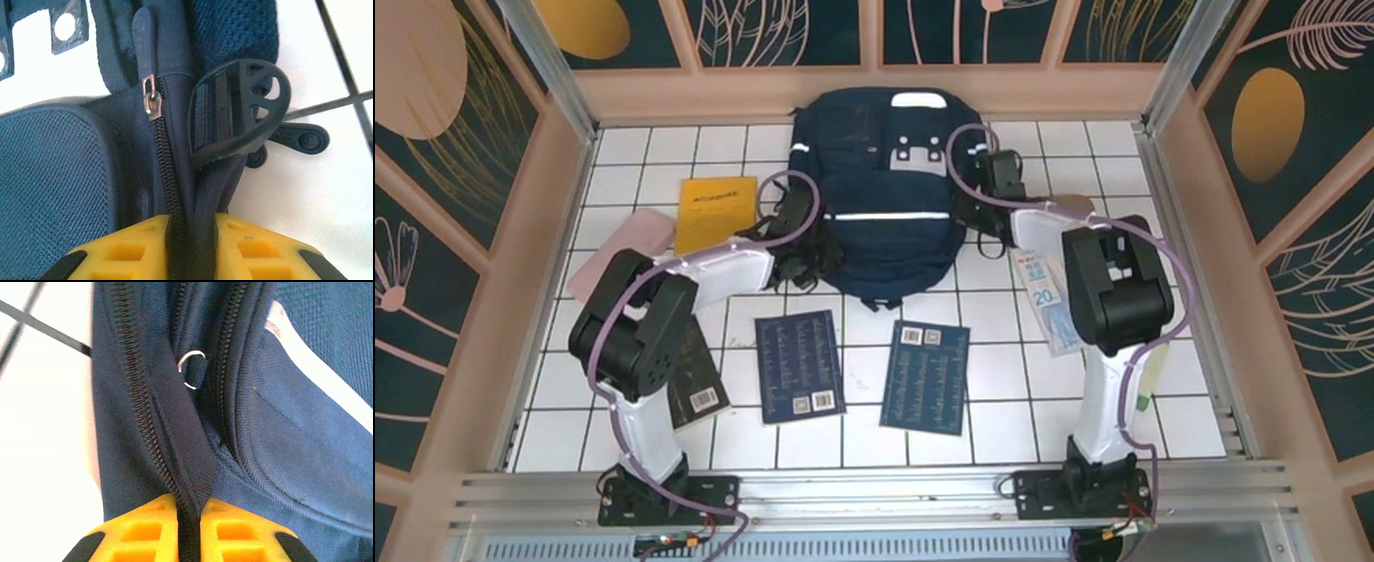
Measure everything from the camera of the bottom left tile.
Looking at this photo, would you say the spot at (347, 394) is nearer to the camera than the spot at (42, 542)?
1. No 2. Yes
1
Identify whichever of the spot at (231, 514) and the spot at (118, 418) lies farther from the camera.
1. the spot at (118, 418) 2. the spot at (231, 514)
1
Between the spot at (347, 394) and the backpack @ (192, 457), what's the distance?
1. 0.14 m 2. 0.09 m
1
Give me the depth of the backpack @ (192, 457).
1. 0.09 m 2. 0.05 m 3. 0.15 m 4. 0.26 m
1
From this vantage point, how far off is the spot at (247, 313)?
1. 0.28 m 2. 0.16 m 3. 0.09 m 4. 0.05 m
3
